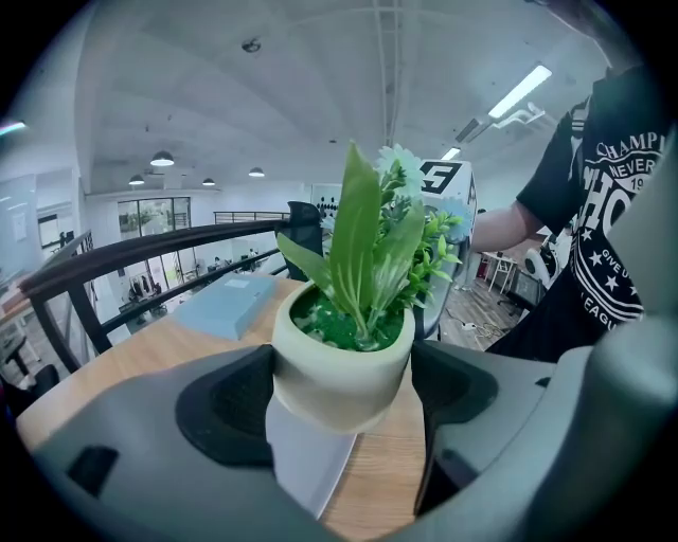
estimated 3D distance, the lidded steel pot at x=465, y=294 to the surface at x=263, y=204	Not in frame
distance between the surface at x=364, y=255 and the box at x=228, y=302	53.4 cm
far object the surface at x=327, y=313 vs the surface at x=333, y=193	The surface at x=333, y=193
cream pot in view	Y
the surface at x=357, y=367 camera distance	6.2 cm
